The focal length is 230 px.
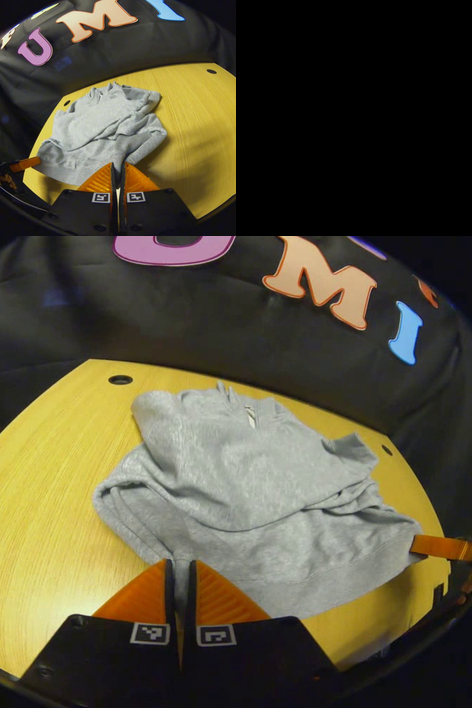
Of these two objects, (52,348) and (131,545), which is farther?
(52,348)

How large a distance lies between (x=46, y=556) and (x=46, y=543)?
17 millimetres

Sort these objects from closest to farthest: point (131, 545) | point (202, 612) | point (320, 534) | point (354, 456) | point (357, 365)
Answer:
point (202, 612) → point (131, 545) → point (320, 534) → point (354, 456) → point (357, 365)

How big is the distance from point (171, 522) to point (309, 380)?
57.7 cm

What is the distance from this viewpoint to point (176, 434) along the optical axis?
0.239m

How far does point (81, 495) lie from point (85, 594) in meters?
0.126

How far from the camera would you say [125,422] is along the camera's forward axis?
318 mm

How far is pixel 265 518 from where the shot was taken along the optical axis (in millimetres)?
253

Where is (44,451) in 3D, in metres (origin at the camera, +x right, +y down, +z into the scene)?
(-0.253, -0.033, 0.222)

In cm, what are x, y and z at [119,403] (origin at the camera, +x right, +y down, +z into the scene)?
(-20.3, -14.1, 34.7)

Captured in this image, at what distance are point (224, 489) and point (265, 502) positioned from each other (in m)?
0.058

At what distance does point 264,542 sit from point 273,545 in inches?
0.42

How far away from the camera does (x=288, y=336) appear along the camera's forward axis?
0.454m

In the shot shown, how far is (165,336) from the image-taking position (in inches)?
15.96

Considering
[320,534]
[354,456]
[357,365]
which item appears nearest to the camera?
[320,534]

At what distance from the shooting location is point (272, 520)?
0.256 m

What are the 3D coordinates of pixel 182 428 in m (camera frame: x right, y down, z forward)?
(-0.060, -0.056, 0.244)

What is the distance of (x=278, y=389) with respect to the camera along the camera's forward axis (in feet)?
1.950

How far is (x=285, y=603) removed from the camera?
184 mm

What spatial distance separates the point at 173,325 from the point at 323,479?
46.4 cm

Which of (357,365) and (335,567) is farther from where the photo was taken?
(357,365)

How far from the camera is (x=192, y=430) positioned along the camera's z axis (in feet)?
0.820

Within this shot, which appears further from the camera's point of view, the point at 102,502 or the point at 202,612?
the point at 102,502
